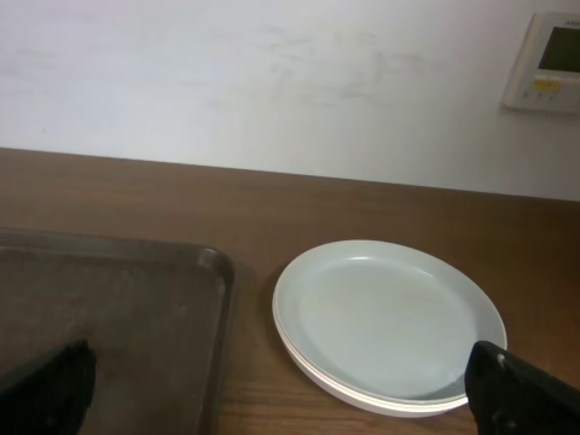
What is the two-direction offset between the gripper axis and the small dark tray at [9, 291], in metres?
left 0.235 metres, down 0.129 metres
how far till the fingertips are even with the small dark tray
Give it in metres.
0.206 metres
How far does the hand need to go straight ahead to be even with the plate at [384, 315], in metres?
0.215 metres
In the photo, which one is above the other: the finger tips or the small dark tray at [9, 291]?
the small dark tray at [9, 291]
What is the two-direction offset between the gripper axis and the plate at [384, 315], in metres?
right 0.096 metres, down 0.159 metres
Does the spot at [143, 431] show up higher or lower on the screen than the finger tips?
lower
